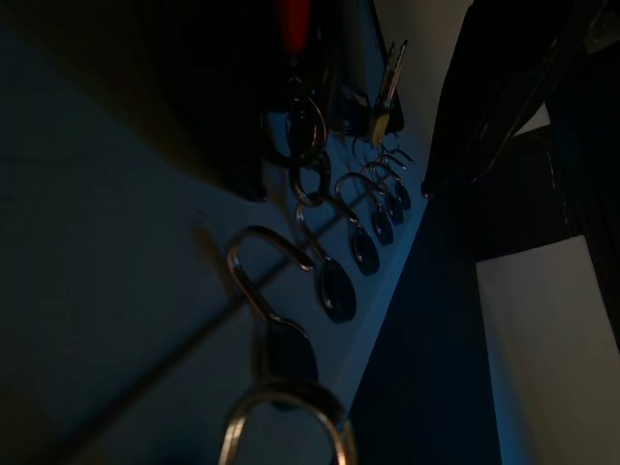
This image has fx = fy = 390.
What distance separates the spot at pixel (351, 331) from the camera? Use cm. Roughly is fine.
14 cm

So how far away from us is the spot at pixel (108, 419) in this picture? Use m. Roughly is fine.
0.06 m

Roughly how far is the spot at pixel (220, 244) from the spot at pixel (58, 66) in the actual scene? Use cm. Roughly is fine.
5 cm

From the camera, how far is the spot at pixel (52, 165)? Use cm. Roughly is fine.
6 cm

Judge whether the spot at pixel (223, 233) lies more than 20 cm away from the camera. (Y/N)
N

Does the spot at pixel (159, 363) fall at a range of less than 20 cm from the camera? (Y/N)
Y

